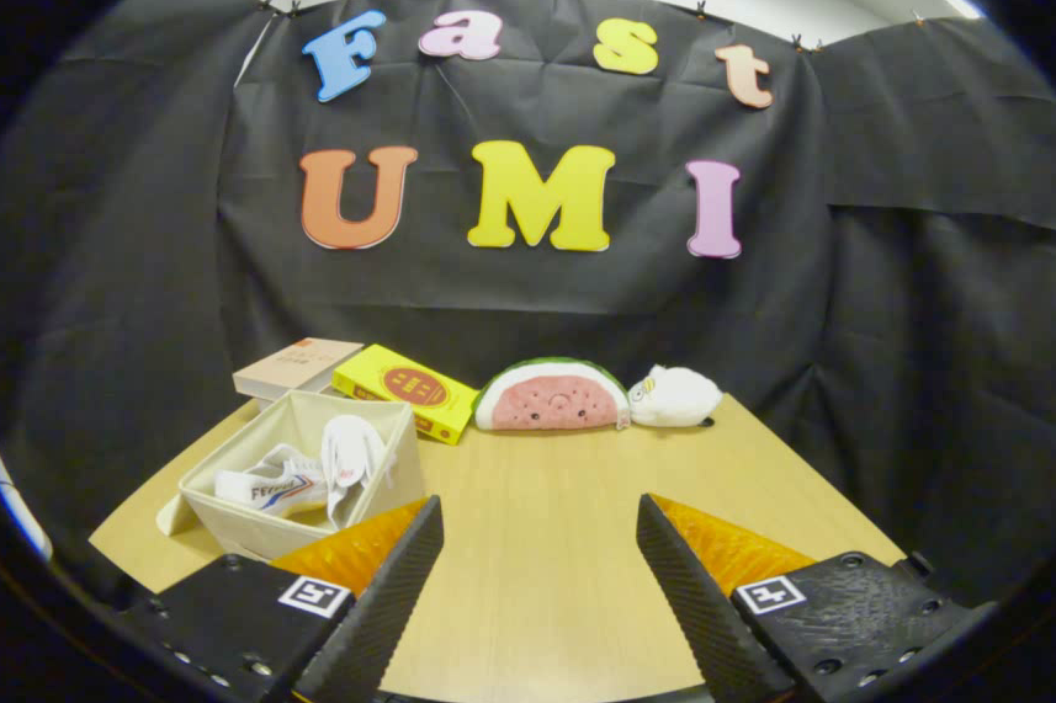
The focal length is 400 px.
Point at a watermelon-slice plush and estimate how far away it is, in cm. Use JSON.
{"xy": [551, 397], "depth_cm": 71.7}
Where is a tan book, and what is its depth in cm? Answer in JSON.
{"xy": [296, 366], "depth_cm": 65.8}
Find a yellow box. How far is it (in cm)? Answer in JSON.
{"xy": [406, 388], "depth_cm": 70.2}
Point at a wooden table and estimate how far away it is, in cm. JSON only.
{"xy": [551, 568], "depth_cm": 38.2}
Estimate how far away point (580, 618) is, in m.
0.30
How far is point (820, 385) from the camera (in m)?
1.01
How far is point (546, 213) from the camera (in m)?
0.97
